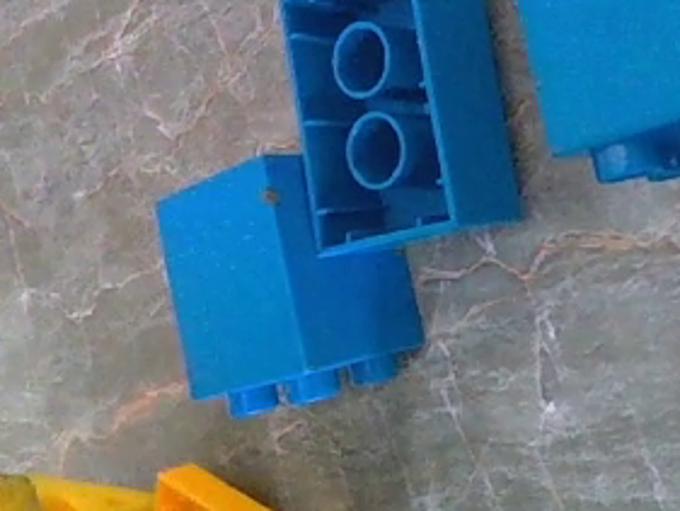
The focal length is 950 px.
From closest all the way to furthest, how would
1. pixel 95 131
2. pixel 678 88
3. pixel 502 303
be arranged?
pixel 678 88 < pixel 502 303 < pixel 95 131

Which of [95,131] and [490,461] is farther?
[95,131]

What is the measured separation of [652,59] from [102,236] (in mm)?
175

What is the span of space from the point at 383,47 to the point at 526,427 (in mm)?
73

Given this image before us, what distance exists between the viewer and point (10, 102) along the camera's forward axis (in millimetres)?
284

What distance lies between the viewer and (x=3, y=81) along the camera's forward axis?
28.6 cm

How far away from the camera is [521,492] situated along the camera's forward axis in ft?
0.57

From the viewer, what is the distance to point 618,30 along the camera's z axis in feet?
0.39

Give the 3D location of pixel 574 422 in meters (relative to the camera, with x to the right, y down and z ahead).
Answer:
(0.041, 0.029, 0.163)

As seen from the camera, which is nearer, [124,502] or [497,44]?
[497,44]

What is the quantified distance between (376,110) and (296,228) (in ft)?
0.08

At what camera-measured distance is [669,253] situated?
148 millimetres

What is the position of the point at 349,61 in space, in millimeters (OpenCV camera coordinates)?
(2, -34, 167)

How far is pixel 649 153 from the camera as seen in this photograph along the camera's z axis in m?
0.12

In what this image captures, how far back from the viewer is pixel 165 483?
0.23 m

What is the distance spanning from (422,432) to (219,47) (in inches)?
3.88

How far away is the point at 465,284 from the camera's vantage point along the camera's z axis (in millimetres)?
178

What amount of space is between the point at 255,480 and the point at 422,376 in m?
0.06

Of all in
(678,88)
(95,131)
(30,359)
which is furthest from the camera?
(30,359)

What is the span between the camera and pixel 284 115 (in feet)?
0.68

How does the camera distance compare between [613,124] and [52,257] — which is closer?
[613,124]

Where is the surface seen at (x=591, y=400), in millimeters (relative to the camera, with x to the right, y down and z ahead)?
(43, 25, 161)
